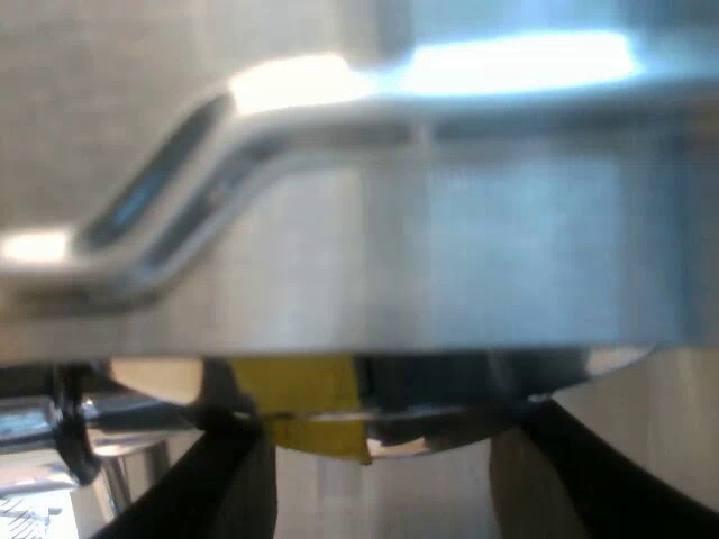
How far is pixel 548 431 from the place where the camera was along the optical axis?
0.095 metres

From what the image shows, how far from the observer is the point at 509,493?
0.107 metres

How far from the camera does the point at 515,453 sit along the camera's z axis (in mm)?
101

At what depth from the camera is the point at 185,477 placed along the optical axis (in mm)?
88

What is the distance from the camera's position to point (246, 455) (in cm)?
9.5

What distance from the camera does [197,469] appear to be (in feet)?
0.296

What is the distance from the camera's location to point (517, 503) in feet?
0.340

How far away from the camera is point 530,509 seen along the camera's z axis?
98mm

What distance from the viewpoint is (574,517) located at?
8.0 centimetres
